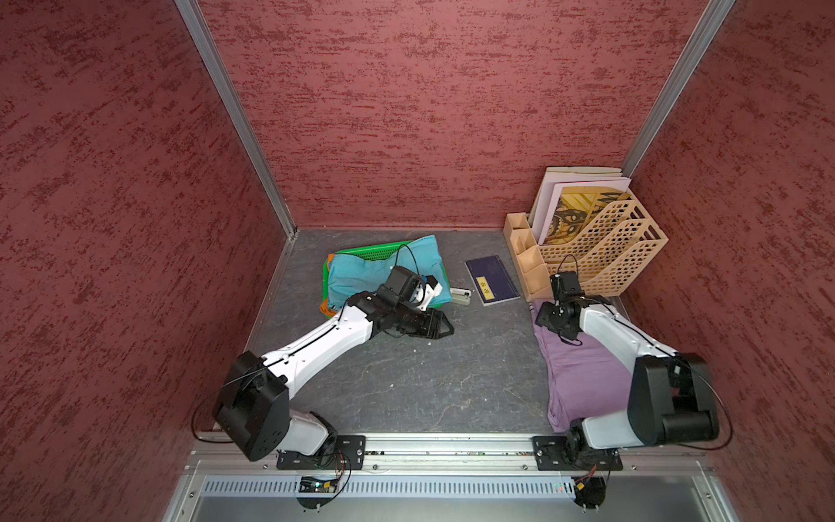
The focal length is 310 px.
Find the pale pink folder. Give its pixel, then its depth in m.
(557, 179), 0.994 m
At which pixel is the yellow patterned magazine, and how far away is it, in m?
(576, 207), 0.995 m
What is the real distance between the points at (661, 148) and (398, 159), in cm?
78.1
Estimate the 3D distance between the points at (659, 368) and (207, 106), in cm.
109.7
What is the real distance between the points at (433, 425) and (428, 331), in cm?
28.5
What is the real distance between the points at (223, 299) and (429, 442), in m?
0.667
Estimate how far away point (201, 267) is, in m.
0.779
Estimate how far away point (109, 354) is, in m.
0.554
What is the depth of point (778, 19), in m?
0.608
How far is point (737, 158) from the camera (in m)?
0.687
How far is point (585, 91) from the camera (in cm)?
86.2
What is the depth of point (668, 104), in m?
0.870
